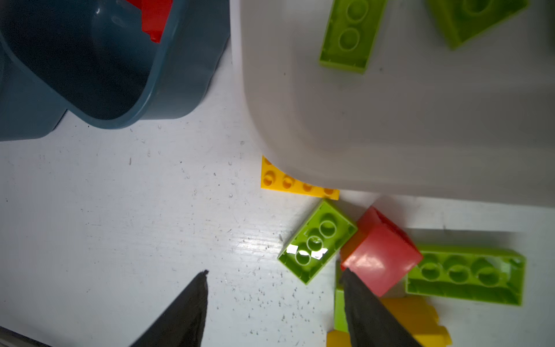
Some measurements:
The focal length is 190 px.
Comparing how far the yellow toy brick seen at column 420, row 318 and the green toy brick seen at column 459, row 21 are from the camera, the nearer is the green toy brick.
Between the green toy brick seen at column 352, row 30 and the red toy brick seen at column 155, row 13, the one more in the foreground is the green toy brick.
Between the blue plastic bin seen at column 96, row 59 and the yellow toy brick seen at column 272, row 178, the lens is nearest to the yellow toy brick.
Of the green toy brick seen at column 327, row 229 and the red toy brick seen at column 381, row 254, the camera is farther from the green toy brick.
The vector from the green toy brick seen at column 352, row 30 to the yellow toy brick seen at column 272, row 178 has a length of 10.9 cm.
